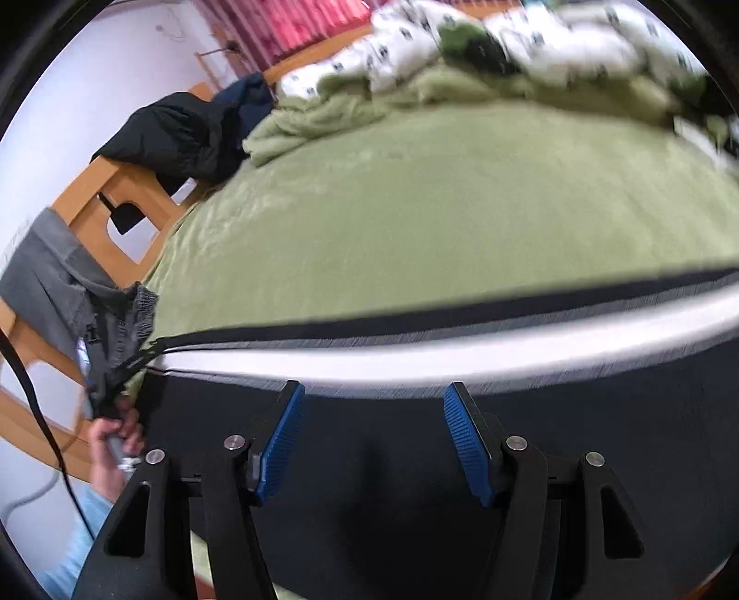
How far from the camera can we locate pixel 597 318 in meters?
0.174

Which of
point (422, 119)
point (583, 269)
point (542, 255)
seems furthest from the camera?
point (422, 119)

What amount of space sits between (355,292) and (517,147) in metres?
0.340

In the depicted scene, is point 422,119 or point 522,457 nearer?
point 522,457

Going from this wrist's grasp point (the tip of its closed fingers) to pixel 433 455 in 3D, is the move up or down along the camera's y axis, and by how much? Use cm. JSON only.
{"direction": "down", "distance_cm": 6.1}

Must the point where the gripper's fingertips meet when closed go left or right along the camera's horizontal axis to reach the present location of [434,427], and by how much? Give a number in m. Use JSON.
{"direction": "right", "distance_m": 0.041}

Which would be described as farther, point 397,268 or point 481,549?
point 397,268

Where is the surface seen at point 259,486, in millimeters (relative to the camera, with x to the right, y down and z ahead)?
(-31, 47, 63)

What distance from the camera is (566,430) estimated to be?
5.77 inches

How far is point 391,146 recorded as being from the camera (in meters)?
0.467

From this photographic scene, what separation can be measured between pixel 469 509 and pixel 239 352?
0.272 meters

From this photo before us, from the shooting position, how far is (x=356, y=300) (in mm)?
287

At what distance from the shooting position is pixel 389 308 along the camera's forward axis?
266mm

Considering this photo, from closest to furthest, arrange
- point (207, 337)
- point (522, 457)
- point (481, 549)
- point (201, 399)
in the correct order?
point (522, 457)
point (481, 549)
point (201, 399)
point (207, 337)

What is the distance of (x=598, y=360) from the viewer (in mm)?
159

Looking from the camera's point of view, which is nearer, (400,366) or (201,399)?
(400,366)

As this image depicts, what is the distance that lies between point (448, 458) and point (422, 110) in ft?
2.199

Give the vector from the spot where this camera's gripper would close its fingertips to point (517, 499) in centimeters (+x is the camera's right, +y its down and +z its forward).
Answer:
(3.4, 0.9, -7.6)

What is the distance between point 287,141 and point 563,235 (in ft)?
2.380

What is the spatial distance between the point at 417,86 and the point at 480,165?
347 mm

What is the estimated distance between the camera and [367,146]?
1.652ft

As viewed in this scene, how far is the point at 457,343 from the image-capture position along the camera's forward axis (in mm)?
217

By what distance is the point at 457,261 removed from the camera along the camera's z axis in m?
0.270

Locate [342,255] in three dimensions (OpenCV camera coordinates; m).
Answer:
(-0.038, -0.071, 0.335)

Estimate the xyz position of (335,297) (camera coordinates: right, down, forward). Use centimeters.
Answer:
(-4.1, -1.8, 29.9)

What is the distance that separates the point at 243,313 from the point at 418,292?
0.229 meters

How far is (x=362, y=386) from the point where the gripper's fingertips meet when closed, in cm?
9.9
